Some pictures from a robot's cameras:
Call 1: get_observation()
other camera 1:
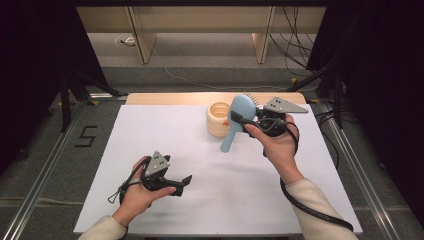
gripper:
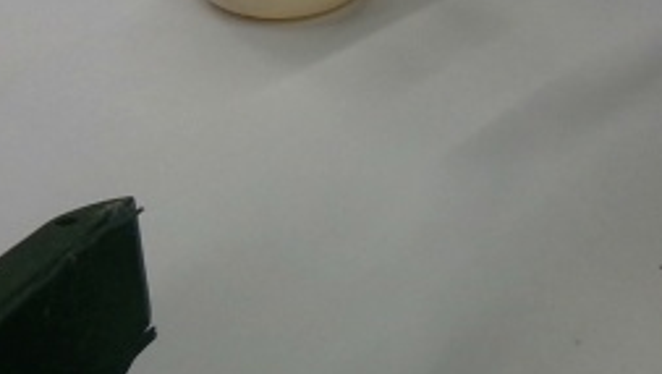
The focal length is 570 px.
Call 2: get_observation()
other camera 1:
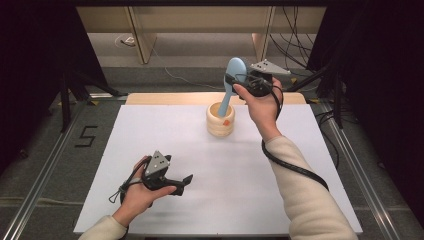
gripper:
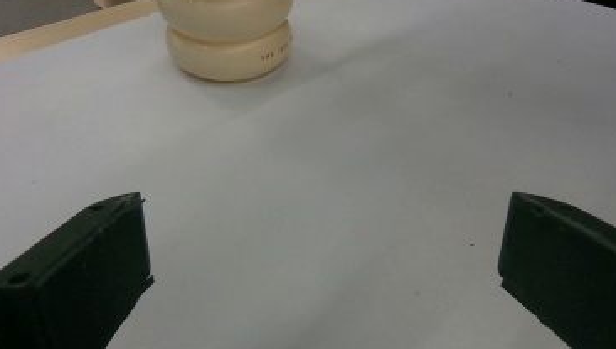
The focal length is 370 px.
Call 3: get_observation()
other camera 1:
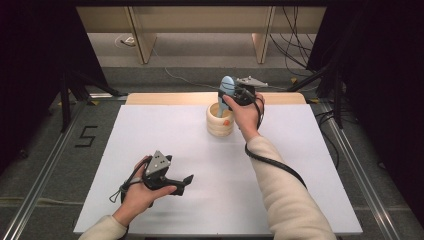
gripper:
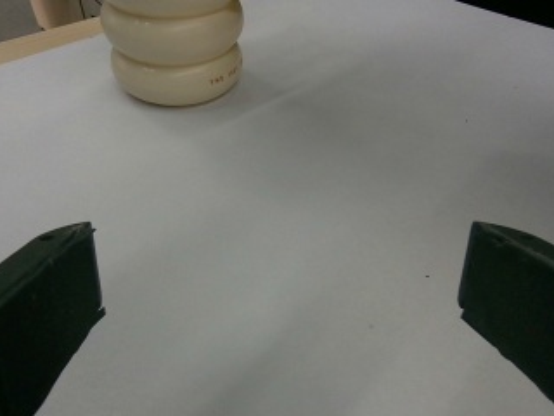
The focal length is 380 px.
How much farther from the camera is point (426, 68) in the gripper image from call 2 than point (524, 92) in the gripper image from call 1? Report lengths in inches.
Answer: 2.8 inches
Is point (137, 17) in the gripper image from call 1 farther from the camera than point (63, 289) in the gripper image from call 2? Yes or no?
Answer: yes
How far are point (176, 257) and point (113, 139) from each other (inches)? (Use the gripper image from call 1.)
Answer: 2.8 inches
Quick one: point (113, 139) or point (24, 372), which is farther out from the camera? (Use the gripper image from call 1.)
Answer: point (113, 139)
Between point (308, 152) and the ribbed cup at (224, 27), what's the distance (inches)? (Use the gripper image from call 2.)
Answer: 4.1 inches
